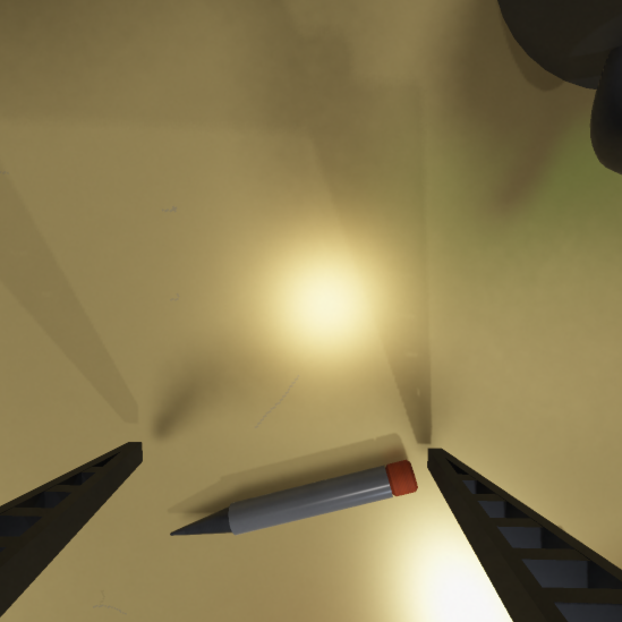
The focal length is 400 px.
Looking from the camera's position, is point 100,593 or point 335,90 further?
point 100,593

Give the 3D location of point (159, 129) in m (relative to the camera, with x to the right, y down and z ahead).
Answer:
(-0.050, -0.060, 0.133)

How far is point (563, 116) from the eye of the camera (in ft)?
0.414

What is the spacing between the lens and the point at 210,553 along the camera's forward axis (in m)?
0.146

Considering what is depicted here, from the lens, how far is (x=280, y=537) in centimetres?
14.4

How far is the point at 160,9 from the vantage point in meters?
0.130

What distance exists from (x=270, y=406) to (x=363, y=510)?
0.049m

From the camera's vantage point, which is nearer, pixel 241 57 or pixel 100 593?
pixel 241 57

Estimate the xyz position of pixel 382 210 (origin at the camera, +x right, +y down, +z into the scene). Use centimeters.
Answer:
(2.3, -3.3, 13.2)

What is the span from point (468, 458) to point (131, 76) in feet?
0.558

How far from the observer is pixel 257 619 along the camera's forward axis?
0.147m

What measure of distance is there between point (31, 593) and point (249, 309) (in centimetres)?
13.6

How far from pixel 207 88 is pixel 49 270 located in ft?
0.268

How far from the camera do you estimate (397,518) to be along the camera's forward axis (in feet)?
0.462

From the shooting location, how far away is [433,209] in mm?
131

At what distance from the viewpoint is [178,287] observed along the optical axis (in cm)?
13.8
